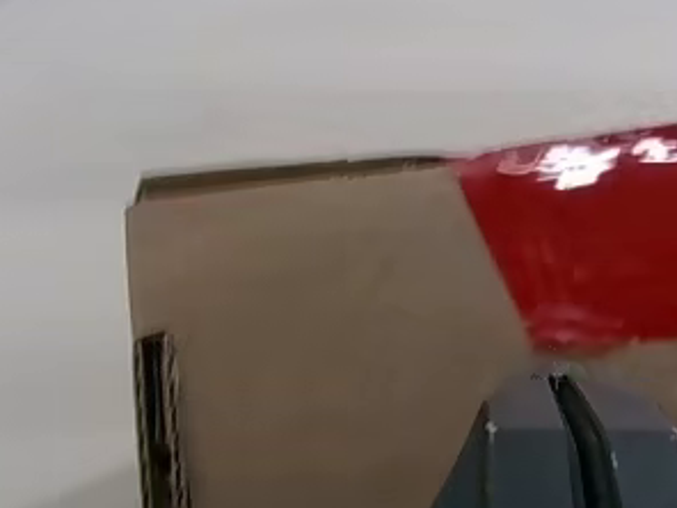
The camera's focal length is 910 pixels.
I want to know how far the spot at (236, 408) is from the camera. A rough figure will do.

Around 11cm

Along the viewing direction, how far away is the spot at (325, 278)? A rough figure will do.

Around 12cm

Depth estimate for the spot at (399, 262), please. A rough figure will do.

Around 12cm

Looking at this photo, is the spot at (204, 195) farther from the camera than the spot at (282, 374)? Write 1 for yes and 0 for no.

1

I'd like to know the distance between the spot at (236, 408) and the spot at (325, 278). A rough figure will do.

Around 2cm

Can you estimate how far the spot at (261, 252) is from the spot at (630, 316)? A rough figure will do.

Around 5cm

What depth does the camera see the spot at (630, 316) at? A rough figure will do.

Around 12cm

